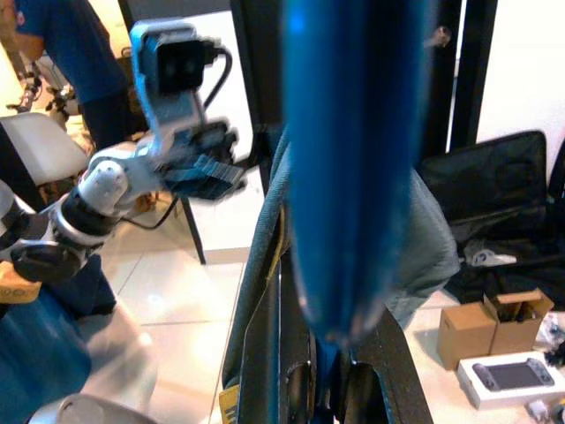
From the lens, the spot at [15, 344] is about 588 mm away.
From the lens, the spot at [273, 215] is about 102 mm away.
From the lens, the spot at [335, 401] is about 69 mm away.
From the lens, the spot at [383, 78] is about 54 mm away.
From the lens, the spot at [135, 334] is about 749 mm away.
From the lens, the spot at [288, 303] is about 75 mm away.
